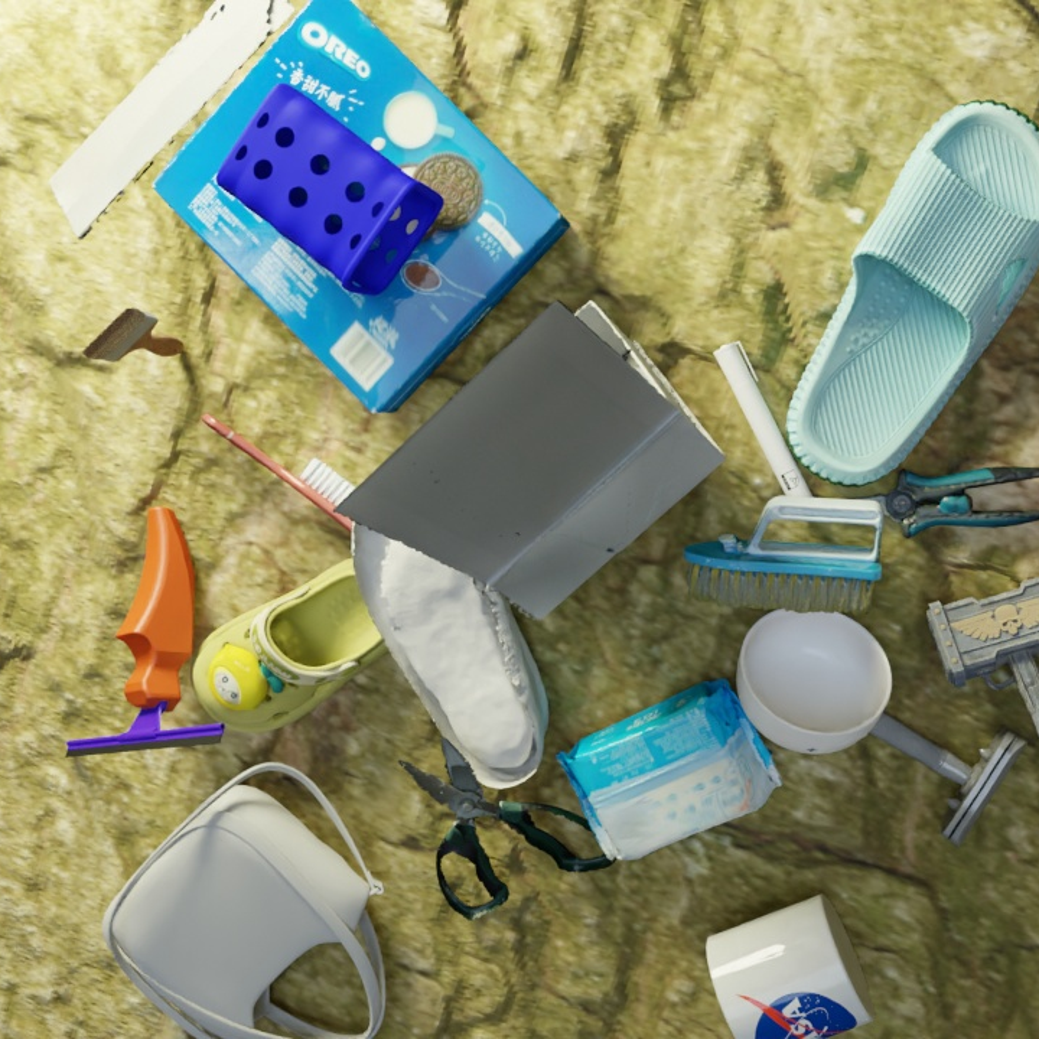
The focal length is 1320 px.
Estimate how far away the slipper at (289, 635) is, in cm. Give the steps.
Edge pixels: (200, 703), (370, 614)
Physical size across the line of sight ≈ 14.3 cm
Apparent size = √((370 − 200)² + (703 − 614)²) = 192 px
Distance = focal length × physical size ÷ apparent size = 1320 × 14.3 ÷ 192 = 98.3 cm
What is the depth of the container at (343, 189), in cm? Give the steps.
Edge pixels: (242, 133), (409, 257)
Physical size across the line of sight ≈ 13.8 cm
Apparent size = √((409 − 242)² + (257 − 133)²) = 208 px
Distance = focal length × physical size ÷ apparent size = 1320 × 13.8 ÷ 208 = 87.6 cm
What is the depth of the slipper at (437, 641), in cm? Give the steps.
Edge pixels: (359, 525), (520, 784)
Physical size across the line of sight ≈ 22.2 cm
Apparent size = √((520 − 359)² + (784 − 525)²) = 305 px
Distance = focal length × physical size ÷ apparent size = 1320 × 22.2 ÷ 305 = 96.1 cm
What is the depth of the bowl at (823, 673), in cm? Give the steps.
Edge pixels: (735, 682), (892, 682)
Physical size across the line of sight ≈ 10.9 cm
Apparent size = 892 − 735 = 157 px
Distance = focal length × physical size ÷ apparent size = 1320 × 10.9 ÷ 157 = 91.6 cm
